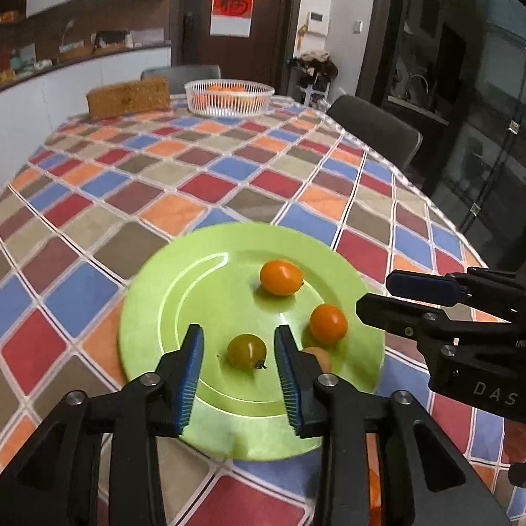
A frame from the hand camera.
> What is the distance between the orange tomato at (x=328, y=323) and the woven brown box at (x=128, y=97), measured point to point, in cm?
76.6 cm
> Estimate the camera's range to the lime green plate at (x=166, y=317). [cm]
20.1 cm
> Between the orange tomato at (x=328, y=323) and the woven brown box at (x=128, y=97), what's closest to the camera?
The orange tomato
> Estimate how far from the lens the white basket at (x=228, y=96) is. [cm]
56.1 cm
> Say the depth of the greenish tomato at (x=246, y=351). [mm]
171 mm
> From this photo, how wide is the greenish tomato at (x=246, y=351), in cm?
2.8 cm
